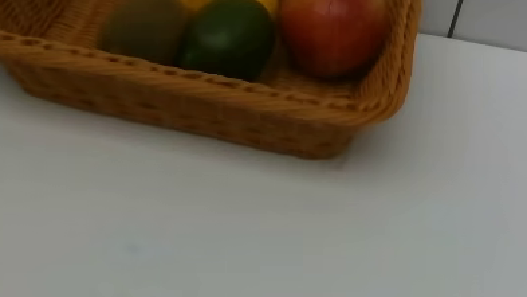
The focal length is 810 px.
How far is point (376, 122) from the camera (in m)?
0.504
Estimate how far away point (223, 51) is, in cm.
54.1
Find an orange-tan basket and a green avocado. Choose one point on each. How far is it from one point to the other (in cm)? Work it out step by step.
Orange-tan basket: pixel (35, 10), depth ~ 60.7 cm
Green avocado: pixel (228, 40), depth ~ 54.2 cm
Offset in the image plane ~ 15.1 cm
Depth offset = 60.7 - 54.2 = 6.5 cm
Straight-line distance = sqrt(offset in the image plane**2 + depth offset**2) = sqrt(15.1**2 + 6.5**2) = 16.4 cm
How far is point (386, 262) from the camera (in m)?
0.505
